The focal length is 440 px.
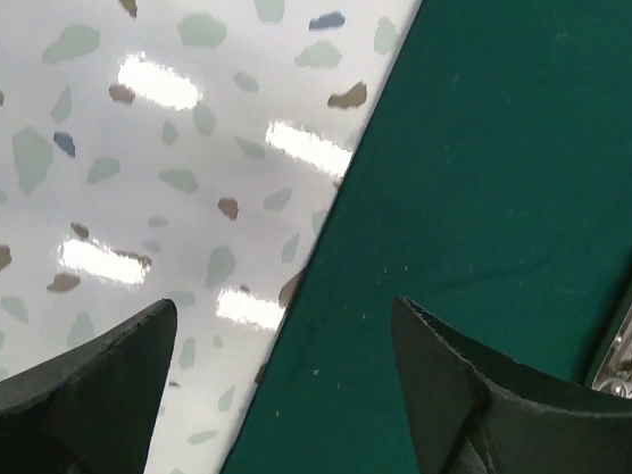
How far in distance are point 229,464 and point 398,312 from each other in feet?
0.499

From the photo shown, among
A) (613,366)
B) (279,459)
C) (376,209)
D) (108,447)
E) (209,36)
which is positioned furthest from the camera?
(613,366)

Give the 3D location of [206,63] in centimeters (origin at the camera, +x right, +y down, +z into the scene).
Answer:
(-4.7, -7.5, 18.8)

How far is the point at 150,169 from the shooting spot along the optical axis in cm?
19.3

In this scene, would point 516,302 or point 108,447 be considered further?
point 516,302

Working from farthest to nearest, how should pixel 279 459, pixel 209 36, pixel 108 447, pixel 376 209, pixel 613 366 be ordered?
pixel 613 366, pixel 279 459, pixel 376 209, pixel 209 36, pixel 108 447

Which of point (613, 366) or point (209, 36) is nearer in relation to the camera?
point (209, 36)

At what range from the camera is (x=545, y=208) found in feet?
0.779

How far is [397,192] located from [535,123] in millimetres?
81

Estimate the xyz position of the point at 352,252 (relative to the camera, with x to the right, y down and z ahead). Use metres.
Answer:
(0.018, 0.008, 0.220)

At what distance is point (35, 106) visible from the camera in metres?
0.178

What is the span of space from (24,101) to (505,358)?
0.646 feet

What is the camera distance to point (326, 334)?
0.228m

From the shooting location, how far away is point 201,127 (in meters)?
0.193

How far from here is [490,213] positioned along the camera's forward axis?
231 millimetres

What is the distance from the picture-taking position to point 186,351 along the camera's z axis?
8.53 inches

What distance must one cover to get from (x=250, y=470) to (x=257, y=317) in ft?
0.286

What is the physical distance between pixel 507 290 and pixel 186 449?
0.191 meters

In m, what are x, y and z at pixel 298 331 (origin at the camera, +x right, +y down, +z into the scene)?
(-0.009, 0.047, 0.224)

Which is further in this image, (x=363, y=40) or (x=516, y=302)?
(x=516, y=302)

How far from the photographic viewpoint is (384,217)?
0.220 metres

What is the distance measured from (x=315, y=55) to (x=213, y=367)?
0.157m

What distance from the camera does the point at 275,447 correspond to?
23.7cm
